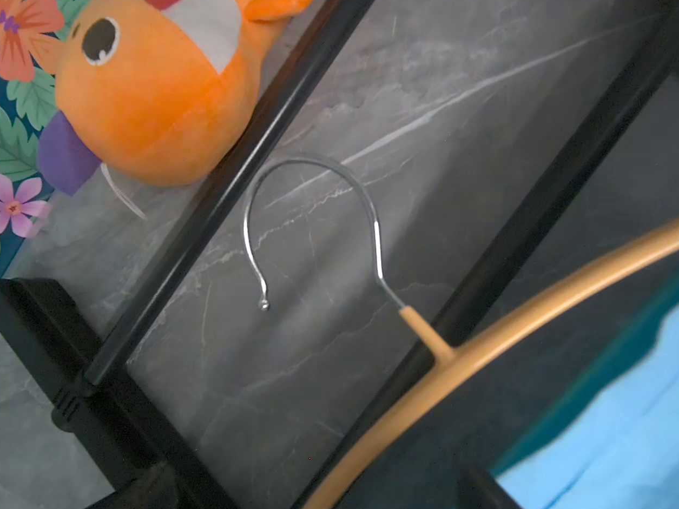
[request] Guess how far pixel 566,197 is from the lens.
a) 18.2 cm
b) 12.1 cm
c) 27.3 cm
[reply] a
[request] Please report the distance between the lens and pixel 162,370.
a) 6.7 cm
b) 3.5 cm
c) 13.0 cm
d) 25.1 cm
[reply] d
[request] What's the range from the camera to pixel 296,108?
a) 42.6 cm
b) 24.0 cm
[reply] b
